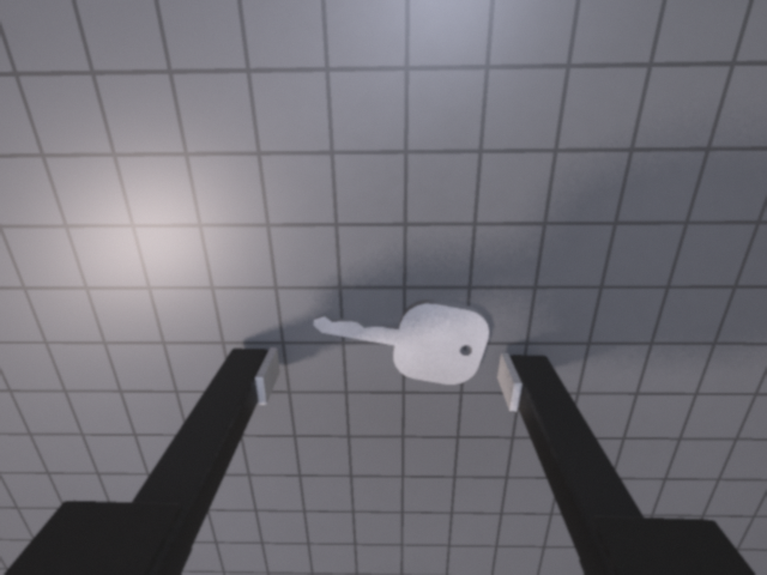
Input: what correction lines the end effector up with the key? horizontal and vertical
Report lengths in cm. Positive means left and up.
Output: (-1.1, 0.9)
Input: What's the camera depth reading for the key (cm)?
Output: 12.9
